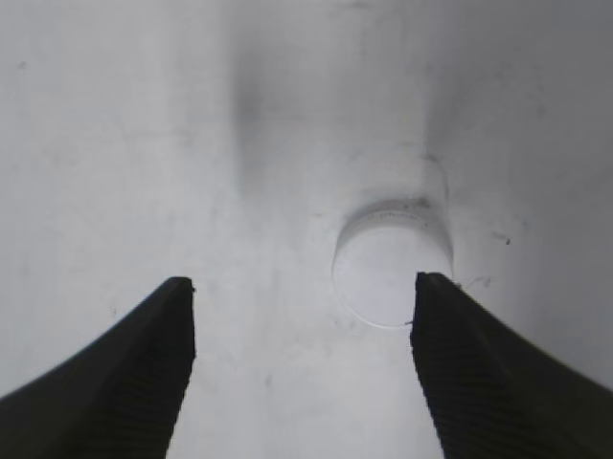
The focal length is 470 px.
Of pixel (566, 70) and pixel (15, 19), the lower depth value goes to pixel (566, 70).
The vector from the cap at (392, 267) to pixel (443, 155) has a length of 3.9 cm.
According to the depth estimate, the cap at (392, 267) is 15.3 cm from the camera.
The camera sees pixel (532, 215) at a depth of 14.4 cm.
